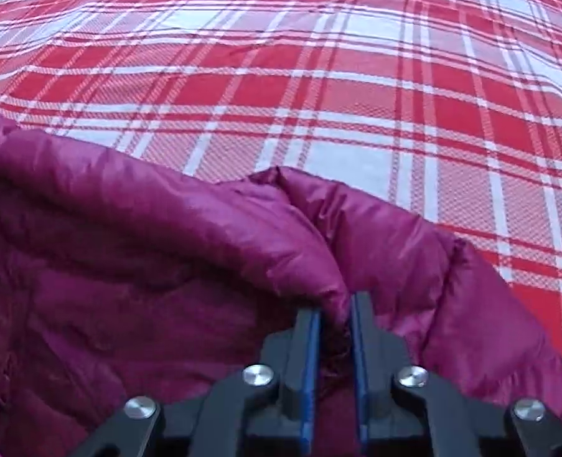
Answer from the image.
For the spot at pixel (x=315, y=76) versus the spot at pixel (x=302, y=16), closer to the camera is the spot at pixel (x=315, y=76).
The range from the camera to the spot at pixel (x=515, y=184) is 18 centimeters.
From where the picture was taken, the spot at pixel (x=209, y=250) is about 12 centimeters away.
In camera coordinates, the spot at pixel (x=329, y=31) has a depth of 27 centimeters.
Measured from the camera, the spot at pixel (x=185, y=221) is 12 centimeters away.
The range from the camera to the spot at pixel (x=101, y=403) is 11 centimeters.
